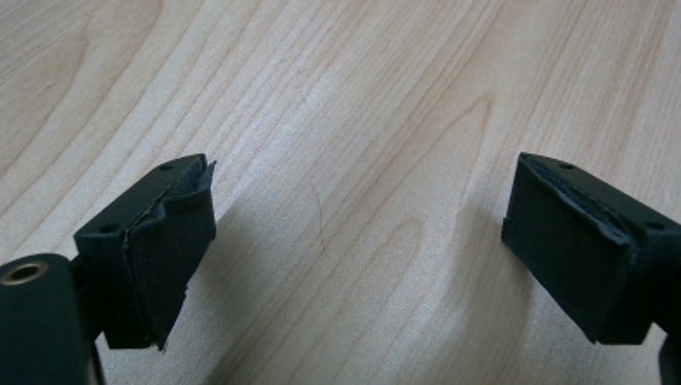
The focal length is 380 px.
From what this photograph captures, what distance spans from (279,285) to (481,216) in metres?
0.058

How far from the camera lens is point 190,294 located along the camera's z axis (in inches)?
3.75

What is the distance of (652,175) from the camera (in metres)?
0.110

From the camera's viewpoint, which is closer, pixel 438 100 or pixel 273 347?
pixel 273 347

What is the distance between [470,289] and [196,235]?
0.226ft

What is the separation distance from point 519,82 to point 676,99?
5.1cm

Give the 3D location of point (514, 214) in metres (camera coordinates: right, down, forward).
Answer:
(0.042, 0.005, 0.091)

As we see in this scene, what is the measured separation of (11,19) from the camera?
0.426 feet

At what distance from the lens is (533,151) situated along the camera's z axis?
0.371 ft

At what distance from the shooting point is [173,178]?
0.261ft

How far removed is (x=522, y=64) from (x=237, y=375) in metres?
0.127

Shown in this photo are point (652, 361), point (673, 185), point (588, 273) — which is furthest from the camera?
point (673, 185)

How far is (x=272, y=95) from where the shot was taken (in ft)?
0.390

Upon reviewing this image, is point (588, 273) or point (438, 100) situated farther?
point (438, 100)

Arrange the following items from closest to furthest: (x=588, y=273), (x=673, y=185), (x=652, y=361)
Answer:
1. (x=588, y=273)
2. (x=652, y=361)
3. (x=673, y=185)

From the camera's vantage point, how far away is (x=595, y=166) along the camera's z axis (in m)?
0.112

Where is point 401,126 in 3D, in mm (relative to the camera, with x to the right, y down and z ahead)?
(19, -20, 115)

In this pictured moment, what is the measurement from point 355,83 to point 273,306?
0.238 feet

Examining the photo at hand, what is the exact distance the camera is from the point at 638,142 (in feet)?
0.377

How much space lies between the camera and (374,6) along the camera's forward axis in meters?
0.135

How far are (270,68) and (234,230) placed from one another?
56mm

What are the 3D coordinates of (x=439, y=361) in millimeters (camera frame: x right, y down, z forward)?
(24, 41, 90)

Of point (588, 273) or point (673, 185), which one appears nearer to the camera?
point (588, 273)
